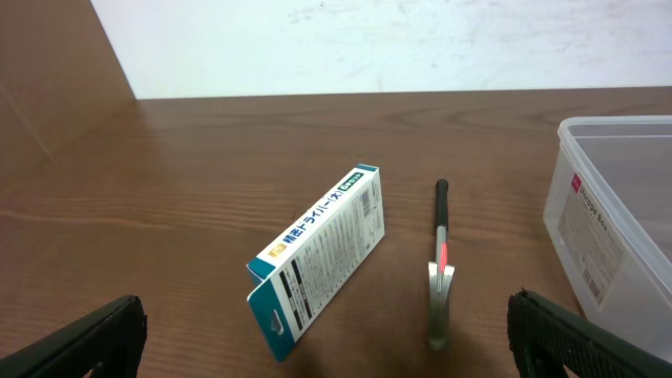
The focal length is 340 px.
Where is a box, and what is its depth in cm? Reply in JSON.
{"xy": [301, 268], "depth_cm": 23.0}
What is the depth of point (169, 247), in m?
0.345
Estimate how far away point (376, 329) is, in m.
0.255
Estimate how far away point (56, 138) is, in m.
0.535
